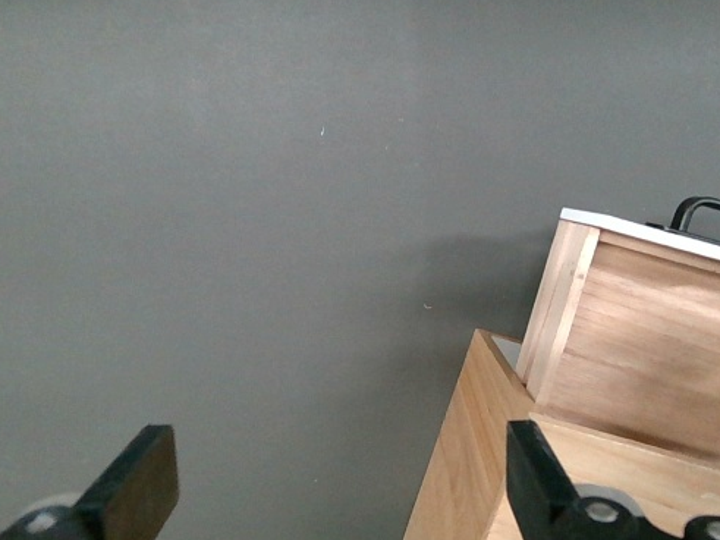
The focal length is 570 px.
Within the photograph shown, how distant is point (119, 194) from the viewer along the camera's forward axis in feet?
1.861

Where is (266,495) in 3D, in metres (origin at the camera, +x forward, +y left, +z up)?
(0.632, 0.102, -0.245)

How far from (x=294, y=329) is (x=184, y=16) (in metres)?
0.322

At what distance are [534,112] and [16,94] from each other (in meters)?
0.502

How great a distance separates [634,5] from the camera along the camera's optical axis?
519 mm

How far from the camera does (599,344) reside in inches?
18.08

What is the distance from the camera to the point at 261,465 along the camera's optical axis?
62.5 centimetres

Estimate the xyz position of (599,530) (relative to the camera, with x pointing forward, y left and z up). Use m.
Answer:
(0.100, -0.042, -0.046)

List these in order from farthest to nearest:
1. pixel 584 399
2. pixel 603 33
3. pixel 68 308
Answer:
1. pixel 68 308
2. pixel 603 33
3. pixel 584 399

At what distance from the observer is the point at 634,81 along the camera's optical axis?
0.533m

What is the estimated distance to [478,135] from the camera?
54.7 cm

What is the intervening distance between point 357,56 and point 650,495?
0.438 meters

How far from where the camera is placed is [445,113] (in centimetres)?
54.4

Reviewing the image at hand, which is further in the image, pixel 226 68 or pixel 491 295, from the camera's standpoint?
pixel 491 295

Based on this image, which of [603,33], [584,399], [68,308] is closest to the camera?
[584,399]

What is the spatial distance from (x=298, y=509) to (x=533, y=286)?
35.1cm

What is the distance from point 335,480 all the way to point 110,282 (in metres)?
0.315

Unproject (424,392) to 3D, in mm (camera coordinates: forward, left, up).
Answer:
(603, -68, -129)

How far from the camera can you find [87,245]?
0.579m

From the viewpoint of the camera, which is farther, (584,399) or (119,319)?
(119,319)

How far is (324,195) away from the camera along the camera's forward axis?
0.563 m

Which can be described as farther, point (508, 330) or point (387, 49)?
point (508, 330)

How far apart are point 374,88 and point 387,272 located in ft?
0.593
